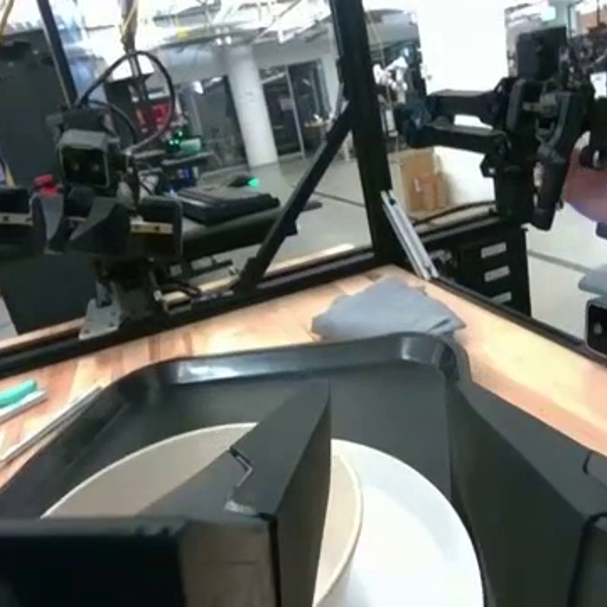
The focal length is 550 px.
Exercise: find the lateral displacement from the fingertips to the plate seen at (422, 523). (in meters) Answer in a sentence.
Seen from the wrist camera, the plate seen at (422, 523) is offset from the fingertips by 0.030 metres right.
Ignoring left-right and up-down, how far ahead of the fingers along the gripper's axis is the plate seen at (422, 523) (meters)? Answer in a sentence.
The forward offset of the plate seen at (422, 523) from the gripper's fingertips along the gripper's pointing direction is 0.125 metres.
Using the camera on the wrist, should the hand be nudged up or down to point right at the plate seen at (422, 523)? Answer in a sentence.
To face the plate seen at (422, 523) head-on, the arm should shift in its camera frame down.
